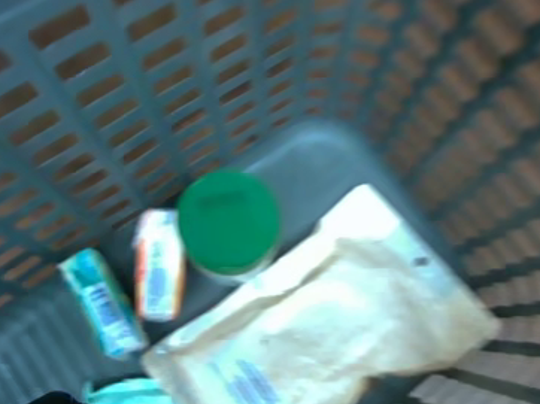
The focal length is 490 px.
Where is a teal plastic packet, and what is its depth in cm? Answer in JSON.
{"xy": [121, 337], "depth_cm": 31.9}
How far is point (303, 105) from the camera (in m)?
0.383
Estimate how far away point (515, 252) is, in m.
0.320
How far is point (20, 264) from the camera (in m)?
0.321
